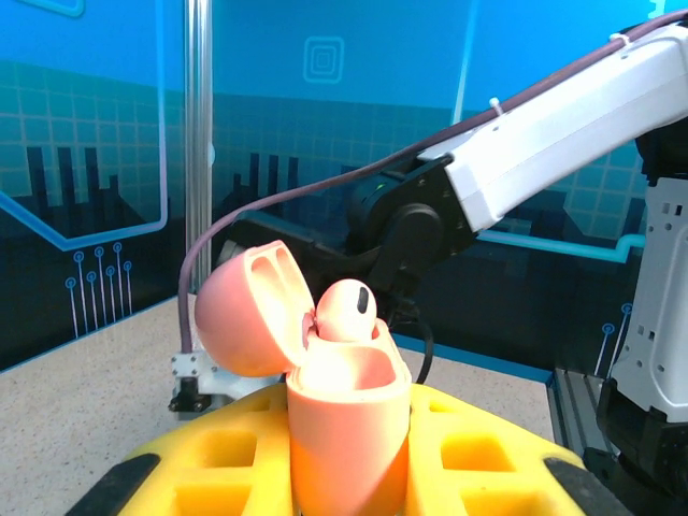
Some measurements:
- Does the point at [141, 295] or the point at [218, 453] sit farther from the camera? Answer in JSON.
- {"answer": "point at [141, 295]"}
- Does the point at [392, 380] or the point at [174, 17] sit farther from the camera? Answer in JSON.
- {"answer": "point at [174, 17]"}
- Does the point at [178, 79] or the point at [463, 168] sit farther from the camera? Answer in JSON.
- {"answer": "point at [178, 79]"}
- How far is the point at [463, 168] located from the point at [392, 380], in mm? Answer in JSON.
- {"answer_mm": 204}
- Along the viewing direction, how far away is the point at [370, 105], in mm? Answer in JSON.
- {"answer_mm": 721}
